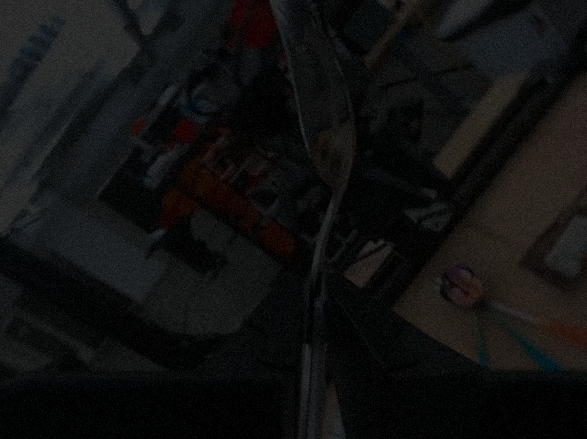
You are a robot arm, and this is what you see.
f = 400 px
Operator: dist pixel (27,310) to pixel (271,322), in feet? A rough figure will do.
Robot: 17
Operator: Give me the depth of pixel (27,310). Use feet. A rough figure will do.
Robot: 14
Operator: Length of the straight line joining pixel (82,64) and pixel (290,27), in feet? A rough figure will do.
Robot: 16
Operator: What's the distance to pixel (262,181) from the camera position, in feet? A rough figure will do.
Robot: 8
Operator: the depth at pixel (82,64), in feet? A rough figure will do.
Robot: 13
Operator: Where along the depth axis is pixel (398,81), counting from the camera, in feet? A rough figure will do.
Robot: 12
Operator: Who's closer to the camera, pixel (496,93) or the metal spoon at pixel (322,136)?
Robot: metal spoon at pixel (322,136)
